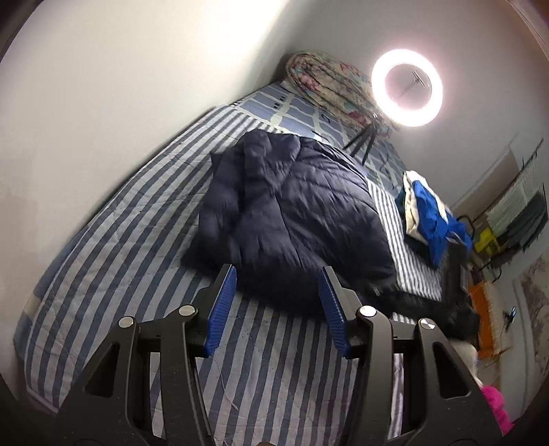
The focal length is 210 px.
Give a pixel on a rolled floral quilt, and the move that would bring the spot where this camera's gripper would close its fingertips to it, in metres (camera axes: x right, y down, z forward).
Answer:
(329, 85), offset (0.297, -0.743, 0.820)

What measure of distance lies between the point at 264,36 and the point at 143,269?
0.73 m

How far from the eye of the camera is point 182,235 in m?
0.25

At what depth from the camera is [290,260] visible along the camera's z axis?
0.724 ft

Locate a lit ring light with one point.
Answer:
(406, 87)

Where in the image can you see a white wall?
(103, 85)

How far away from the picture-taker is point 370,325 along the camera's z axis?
0.07m

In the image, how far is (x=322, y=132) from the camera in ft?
2.50

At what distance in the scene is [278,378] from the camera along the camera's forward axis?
19.3 cm

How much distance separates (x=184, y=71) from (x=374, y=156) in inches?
36.23

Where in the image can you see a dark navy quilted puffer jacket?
[291,212]

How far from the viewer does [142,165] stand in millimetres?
328

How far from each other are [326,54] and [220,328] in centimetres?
126.7

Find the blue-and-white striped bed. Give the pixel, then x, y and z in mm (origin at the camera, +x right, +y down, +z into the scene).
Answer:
(113, 254), at (-195, 44, 198)

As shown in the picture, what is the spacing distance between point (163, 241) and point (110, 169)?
0.482ft

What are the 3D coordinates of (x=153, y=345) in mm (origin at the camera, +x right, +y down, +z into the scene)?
(-46, 50, 60)

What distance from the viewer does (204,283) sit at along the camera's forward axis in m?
0.23

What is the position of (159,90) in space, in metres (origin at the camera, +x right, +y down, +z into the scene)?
(-0.186, -0.206, 0.259)

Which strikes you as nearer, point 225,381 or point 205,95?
point 225,381

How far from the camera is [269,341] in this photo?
0.22m

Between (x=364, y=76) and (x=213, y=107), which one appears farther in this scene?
(x=364, y=76)

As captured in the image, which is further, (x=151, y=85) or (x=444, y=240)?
(x=444, y=240)
